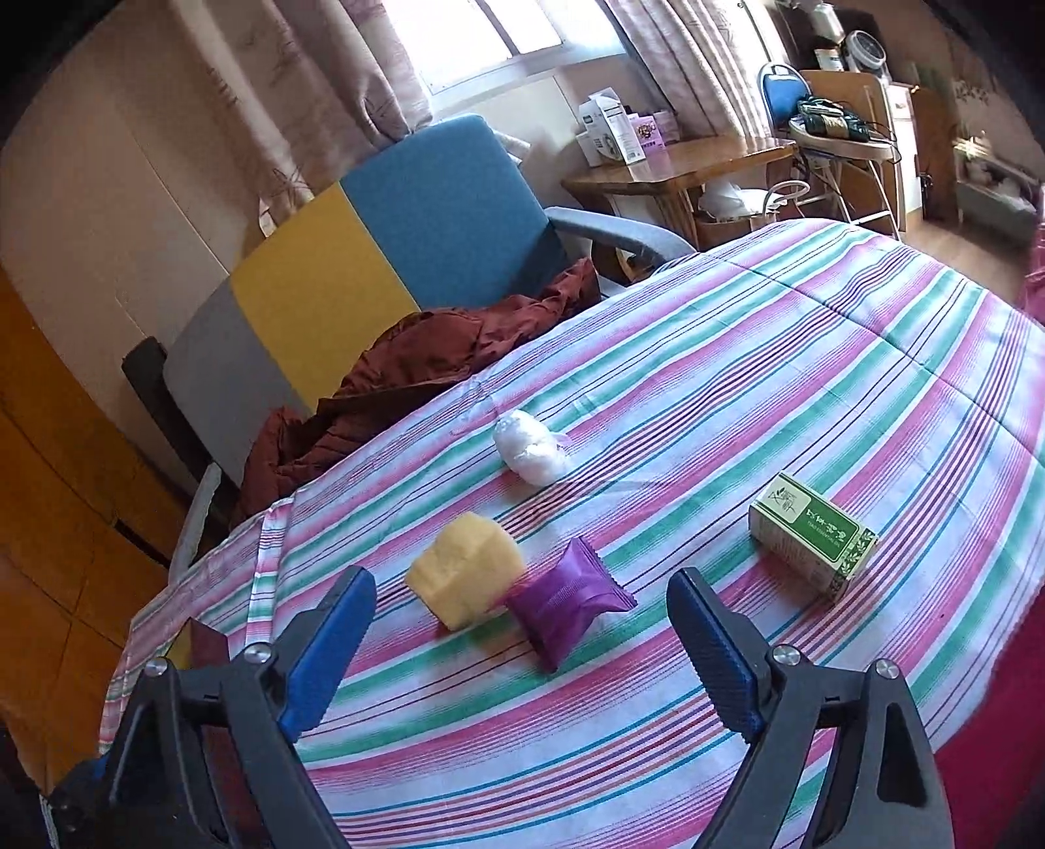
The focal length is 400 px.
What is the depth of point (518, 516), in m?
0.299
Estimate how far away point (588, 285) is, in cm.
58.8
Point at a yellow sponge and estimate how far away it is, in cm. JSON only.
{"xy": [467, 578], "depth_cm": 22.4}
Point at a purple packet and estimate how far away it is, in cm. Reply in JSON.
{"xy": [565, 605], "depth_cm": 20.2}
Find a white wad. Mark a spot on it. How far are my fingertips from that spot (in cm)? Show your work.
Where the fingertips would meet: at (523, 568), depth ~ 12.9 cm
White wad: at (530, 448), depth ~ 29.6 cm
Ahead = object depth - fingertip depth = 29.6 - 12.9 = 16.7 cm
Right of the fingertips ~ 0.6 cm
Down from the fingertips ~ -4.3 cm
Total distance = sqrt(ahead**2 + right**2 + down**2) = sqrt(16.7**2 + 0.6**2 + (-4.3)**2) = 17.3 cm
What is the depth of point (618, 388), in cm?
34.1
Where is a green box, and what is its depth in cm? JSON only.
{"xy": [814, 536], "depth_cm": 15.8}
